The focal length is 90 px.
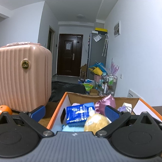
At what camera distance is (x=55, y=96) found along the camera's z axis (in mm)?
1051

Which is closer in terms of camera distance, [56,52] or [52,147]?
[52,147]

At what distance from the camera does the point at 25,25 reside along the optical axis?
198.8 centimetres

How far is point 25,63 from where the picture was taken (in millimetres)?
223

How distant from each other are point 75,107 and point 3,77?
0.255 metres

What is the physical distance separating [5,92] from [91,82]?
97.83 inches

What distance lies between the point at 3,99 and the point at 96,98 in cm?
36.1

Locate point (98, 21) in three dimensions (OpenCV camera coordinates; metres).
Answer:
(0.722, -2.283, 3.007)

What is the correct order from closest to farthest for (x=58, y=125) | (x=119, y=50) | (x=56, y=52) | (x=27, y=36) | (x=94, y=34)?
1. (x=58, y=125)
2. (x=119, y=50)
3. (x=27, y=36)
4. (x=94, y=34)
5. (x=56, y=52)

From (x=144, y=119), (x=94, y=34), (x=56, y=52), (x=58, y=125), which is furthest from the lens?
(x=56, y=52)

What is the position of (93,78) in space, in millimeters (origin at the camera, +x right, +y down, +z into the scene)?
(385, -71, 2825)

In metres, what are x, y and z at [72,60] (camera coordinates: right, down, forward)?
(-0.384, -1.022, 4.454)

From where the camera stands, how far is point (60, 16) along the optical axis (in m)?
3.156

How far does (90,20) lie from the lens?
342.1cm

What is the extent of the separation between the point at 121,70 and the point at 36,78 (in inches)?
67.11

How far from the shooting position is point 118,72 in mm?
1817

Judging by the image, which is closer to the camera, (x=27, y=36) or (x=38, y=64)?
(x=38, y=64)

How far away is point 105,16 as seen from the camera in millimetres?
2569

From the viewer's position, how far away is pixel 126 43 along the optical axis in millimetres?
1421

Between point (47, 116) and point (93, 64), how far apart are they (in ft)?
8.538

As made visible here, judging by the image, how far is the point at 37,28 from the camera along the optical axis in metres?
2.054

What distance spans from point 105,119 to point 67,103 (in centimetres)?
18.1
